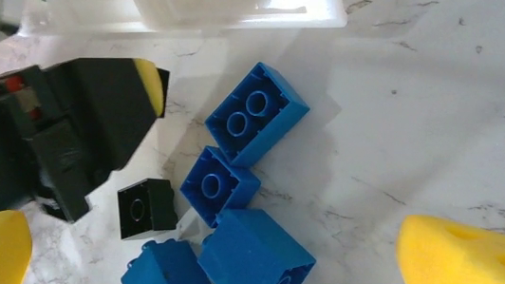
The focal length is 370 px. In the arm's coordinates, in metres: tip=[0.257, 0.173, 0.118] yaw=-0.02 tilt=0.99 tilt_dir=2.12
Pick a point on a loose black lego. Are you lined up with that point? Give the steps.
Loose black lego: pixel (146, 208)
Spot straight below the gripper: (361, 229)
Offset right in the image ≈ -0.120 m
Offset up in the image ≈ 0.011 m
Image right, in the arm's axes = (cos(yaw), sin(yaw)) = (cos(-0.02), sin(-0.02)) = (1.000, -0.020)
Image up, in the arm's axes = (-sin(yaw), cos(yaw)) = (0.020, 1.000)
Move = offset right × image right + offset up × image up = -0.120 × (1.000, -0.020) + 0.011 × (0.020, 1.000) = (-0.120, 0.013) m
Target = tip + move = (0.257, 0.173) + (-0.120, 0.013) = (0.137, 0.186) m
Length of the move = √((-0.120)² + 0.013²) = 0.121 m
Lined up (within 0.02 m)? 0.121 ≥ 0.02, so no
